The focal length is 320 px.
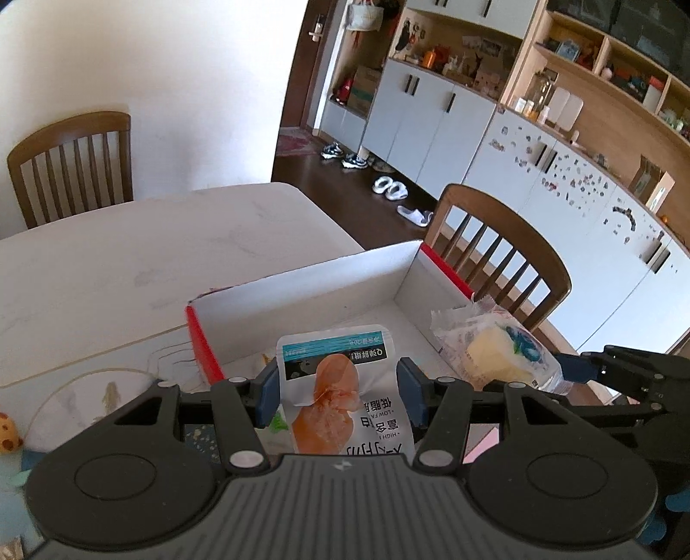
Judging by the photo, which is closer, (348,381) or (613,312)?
(348,381)

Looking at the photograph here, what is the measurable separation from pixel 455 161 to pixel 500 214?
4.270ft

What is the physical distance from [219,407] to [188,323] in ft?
0.615

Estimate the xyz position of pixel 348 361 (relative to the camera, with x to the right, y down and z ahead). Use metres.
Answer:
(0.003, 0.037, 0.155)

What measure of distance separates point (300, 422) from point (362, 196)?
2267 mm

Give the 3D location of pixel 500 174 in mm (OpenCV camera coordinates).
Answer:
(936, -661, 1672)

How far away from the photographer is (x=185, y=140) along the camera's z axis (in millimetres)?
1010

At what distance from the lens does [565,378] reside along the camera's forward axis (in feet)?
0.586

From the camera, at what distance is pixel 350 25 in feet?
6.990

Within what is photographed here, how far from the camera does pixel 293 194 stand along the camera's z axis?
0.604 meters

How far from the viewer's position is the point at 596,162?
3.906 feet

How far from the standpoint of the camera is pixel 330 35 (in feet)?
7.484

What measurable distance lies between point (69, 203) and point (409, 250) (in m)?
1.129

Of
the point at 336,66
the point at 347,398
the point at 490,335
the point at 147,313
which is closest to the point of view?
the point at 347,398

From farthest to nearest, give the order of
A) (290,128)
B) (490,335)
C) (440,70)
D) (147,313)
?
1. (290,128)
2. (440,70)
3. (147,313)
4. (490,335)

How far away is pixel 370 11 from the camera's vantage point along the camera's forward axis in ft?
6.704

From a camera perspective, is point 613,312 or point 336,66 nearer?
point 613,312

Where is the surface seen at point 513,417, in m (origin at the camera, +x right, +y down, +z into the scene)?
(0.045, 0.035, 0.071)

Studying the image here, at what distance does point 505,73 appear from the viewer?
1.632 metres

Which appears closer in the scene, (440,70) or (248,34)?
(248,34)

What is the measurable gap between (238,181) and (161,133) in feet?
1.372

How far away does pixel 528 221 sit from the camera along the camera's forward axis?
1616mm

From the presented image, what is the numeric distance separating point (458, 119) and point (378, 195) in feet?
2.730
